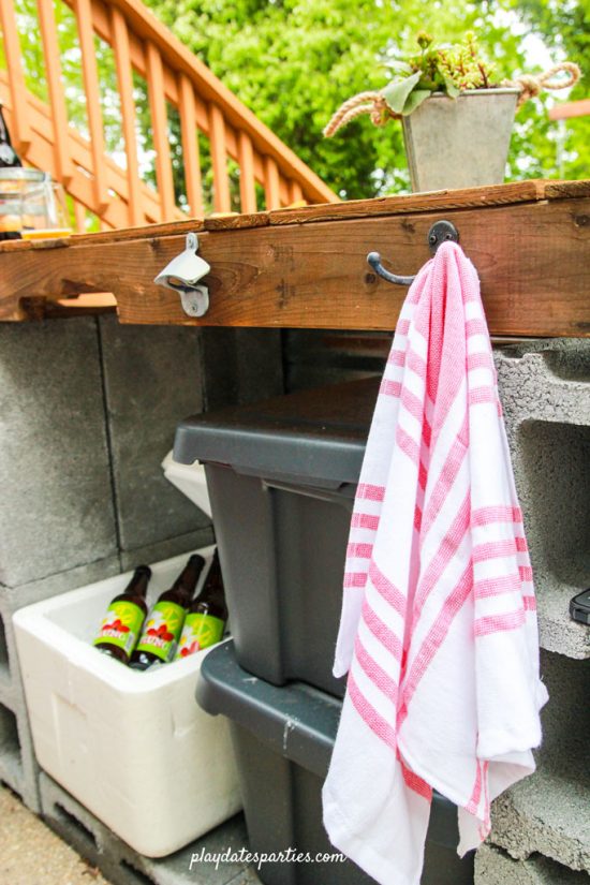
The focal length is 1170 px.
estimated width of the white styrofoam cooler located at (123, 723) - 0.4m.
the cinder block located at (148, 425) camera depth - 1.9m.
farther from lens, the gray plastic storage bin located at (283, 519) or the beer bottle located at (167, 619) - The beer bottle.
